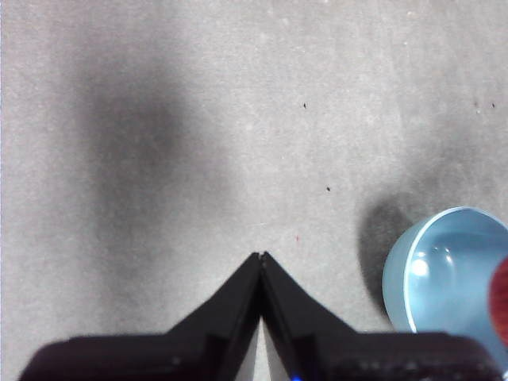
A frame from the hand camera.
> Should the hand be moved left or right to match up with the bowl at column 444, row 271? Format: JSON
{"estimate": "right"}
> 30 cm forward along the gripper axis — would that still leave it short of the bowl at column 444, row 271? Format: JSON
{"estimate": false}
